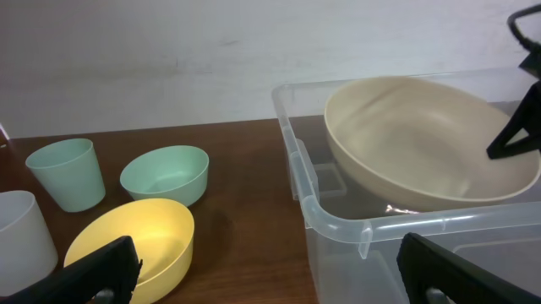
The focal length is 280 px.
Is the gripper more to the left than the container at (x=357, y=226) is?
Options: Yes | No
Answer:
Yes
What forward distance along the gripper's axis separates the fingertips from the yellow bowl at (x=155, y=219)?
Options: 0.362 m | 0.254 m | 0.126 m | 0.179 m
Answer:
0.179 m
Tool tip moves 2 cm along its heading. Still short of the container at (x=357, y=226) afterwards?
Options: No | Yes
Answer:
Yes
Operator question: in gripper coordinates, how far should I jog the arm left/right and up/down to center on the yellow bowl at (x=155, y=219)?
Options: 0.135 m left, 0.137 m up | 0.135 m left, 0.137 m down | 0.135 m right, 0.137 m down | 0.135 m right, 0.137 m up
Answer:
0.135 m left, 0.137 m down
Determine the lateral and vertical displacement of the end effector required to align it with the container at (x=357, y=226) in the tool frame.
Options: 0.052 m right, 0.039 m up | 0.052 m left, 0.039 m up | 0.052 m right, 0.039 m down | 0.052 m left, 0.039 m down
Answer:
0.052 m right, 0.039 m down
